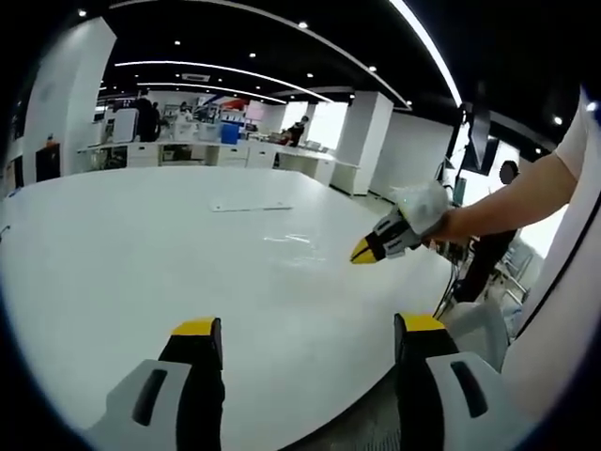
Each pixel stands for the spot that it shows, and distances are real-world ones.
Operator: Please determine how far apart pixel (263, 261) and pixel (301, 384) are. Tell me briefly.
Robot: Estimated: 263 millimetres.
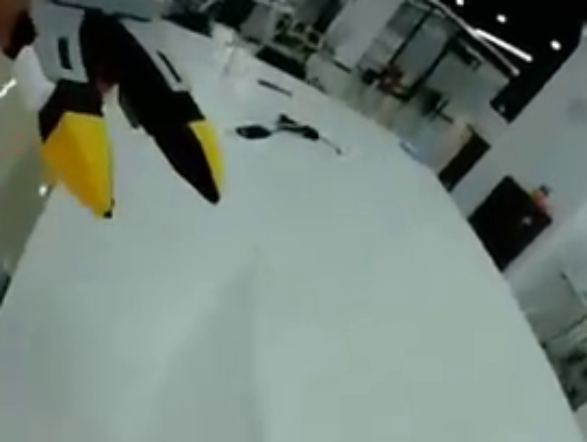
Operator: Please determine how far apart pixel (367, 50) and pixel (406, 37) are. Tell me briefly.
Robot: Estimated: 558 millimetres.
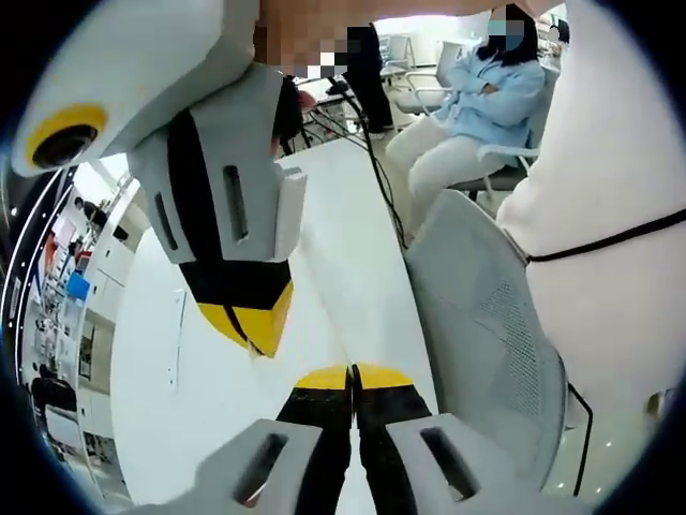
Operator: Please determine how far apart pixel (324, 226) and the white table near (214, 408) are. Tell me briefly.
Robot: Estimated: 468 millimetres.
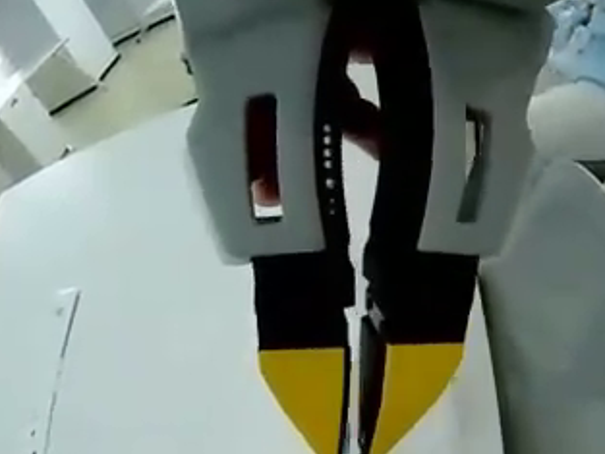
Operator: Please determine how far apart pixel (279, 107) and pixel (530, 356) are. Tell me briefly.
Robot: Estimated: 346 millimetres.
